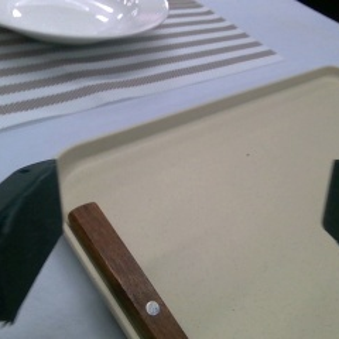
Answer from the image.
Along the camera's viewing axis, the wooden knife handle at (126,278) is 13 centimetres out.
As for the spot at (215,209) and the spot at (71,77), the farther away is the spot at (71,77).
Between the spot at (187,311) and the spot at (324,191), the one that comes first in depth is the spot at (187,311).
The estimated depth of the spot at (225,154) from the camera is 23 centimetres.
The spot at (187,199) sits 19 centimetres from the camera.
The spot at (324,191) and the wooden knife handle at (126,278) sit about 17 centimetres from each other.
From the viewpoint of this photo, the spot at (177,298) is 15 centimetres away.
